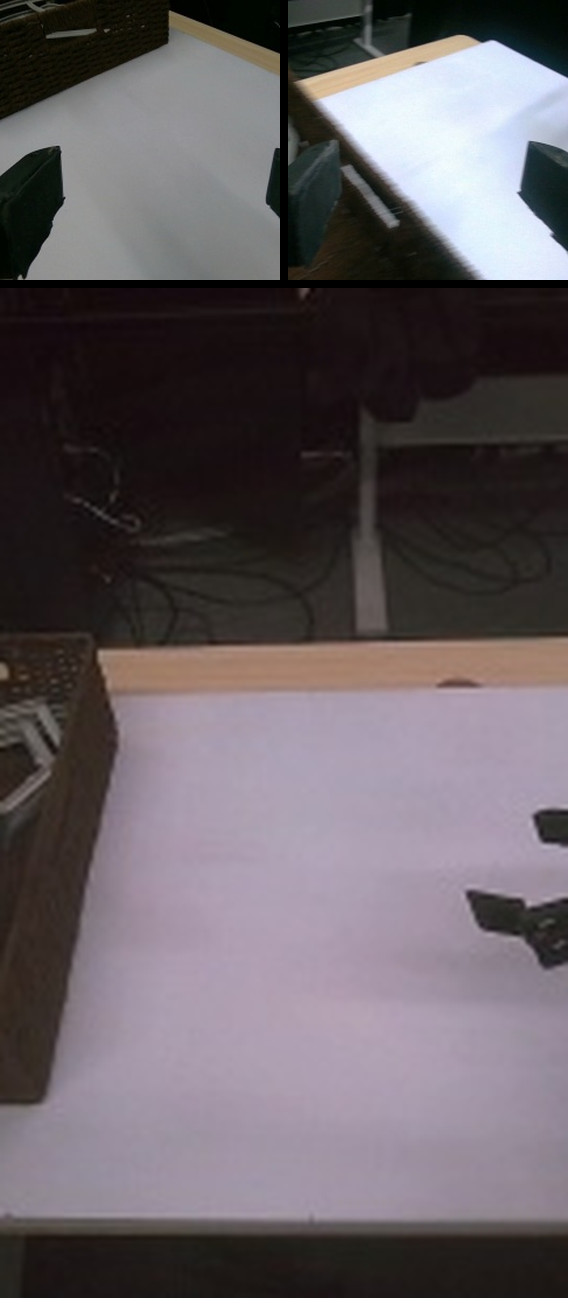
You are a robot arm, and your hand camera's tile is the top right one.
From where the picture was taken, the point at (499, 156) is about 39.1 centimeters away.
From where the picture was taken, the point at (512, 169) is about 37.7 centimeters away.
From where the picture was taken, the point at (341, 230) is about 26.4 centimeters away.
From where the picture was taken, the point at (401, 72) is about 51.2 centimeters away.
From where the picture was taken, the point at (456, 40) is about 71.3 centimeters away.
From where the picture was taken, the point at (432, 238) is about 15.8 centimeters away.
